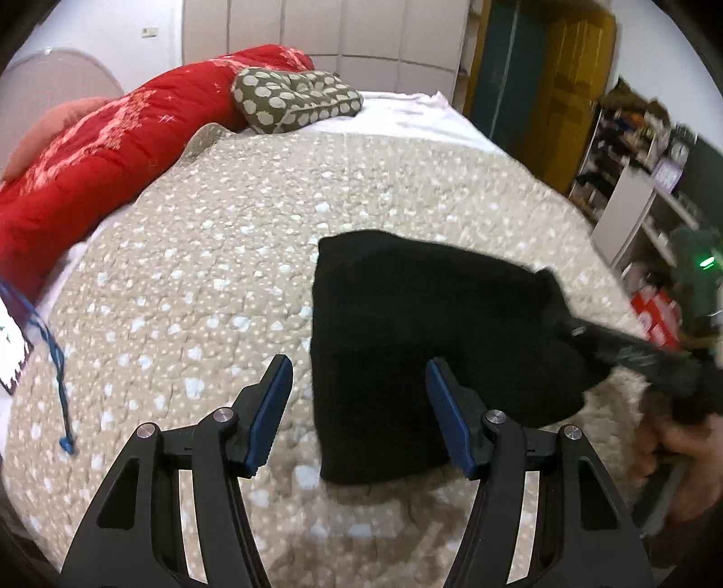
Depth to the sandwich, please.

not found

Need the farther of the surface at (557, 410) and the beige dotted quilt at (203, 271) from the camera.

the beige dotted quilt at (203, 271)

